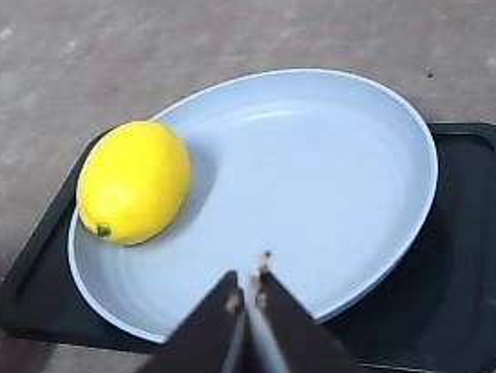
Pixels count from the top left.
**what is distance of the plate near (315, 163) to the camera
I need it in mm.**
About 458 millimeters.

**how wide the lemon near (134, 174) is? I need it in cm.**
About 5.5 centimeters.

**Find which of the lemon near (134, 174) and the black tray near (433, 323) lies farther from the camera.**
The lemon.

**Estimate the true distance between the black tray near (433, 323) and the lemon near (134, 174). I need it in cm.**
About 16.6 centimeters.

